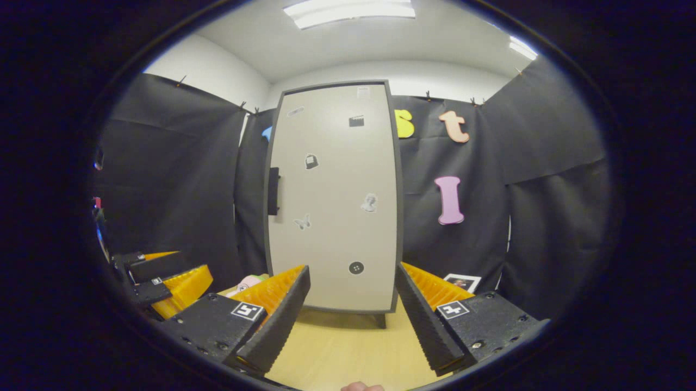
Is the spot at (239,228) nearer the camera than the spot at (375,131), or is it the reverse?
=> The spot at (375,131).
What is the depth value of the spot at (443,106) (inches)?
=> 39.5 inches.
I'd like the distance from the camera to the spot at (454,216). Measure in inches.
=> 36.7 inches.
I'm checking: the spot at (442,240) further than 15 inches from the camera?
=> Yes.
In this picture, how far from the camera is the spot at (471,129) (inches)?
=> 35.9 inches.
